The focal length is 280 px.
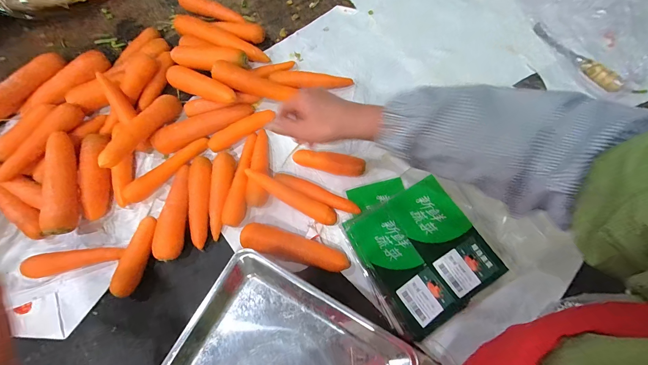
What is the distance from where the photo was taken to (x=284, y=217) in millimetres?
477

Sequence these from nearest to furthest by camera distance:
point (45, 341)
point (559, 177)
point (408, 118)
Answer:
point (559, 177)
point (408, 118)
point (45, 341)

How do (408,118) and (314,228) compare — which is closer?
(408,118)

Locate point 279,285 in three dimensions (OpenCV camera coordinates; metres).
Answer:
(-0.055, 0.127, 0.353)

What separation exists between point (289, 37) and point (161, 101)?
283mm

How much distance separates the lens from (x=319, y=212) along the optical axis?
45.5cm

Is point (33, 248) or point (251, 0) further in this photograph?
point (251, 0)

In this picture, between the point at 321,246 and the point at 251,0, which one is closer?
the point at 321,246

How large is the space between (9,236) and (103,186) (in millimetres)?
161

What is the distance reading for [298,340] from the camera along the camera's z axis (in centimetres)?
33.1

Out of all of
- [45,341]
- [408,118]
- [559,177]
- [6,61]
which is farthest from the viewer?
[6,61]

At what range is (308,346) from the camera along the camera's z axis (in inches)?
12.94

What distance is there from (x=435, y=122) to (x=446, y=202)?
223 millimetres

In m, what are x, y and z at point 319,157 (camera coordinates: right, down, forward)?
(-0.007, -0.042, 0.485)

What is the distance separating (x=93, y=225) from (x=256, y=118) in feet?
1.032

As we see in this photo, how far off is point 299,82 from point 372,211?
265 mm

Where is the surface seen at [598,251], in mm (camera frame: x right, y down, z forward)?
(243, 61, 252)

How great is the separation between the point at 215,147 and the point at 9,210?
0.320m

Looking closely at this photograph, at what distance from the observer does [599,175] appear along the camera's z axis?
0.765 feet

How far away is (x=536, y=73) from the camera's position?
0.562 metres

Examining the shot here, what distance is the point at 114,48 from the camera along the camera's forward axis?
0.571m

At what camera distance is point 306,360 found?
32.5 centimetres

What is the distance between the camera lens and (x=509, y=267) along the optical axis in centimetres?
44.3
